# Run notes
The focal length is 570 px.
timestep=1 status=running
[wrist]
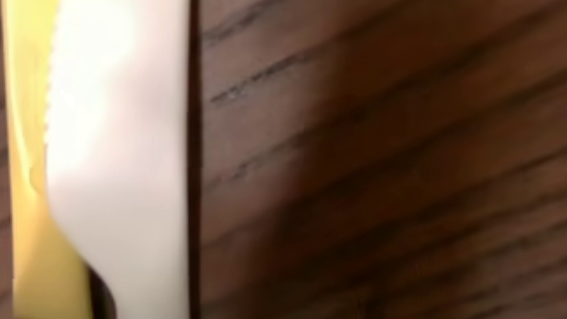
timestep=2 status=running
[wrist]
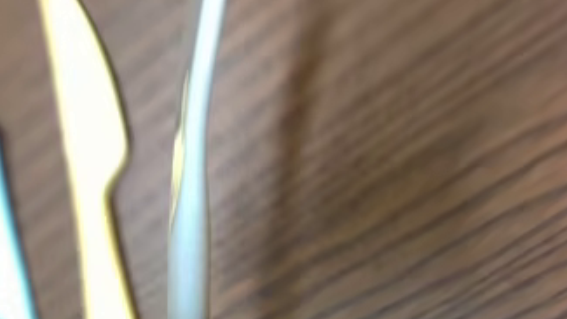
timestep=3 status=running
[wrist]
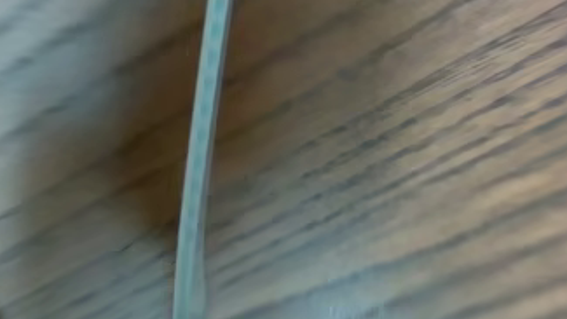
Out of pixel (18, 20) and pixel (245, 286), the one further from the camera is pixel (245, 286).
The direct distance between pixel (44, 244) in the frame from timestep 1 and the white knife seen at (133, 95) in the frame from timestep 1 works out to 0.032 m.
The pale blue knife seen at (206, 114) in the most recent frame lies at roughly 0.104 m from the camera.
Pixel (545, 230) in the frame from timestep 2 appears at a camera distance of 0.214 m.
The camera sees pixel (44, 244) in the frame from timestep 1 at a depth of 0.094 m.
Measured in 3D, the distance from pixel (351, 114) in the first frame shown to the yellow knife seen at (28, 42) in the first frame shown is 0.053 m.
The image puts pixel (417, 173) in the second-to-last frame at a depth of 0.212 m.
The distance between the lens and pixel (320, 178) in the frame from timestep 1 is 0.094 m.
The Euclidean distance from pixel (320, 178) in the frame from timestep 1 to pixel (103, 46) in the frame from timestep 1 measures 0.040 m.
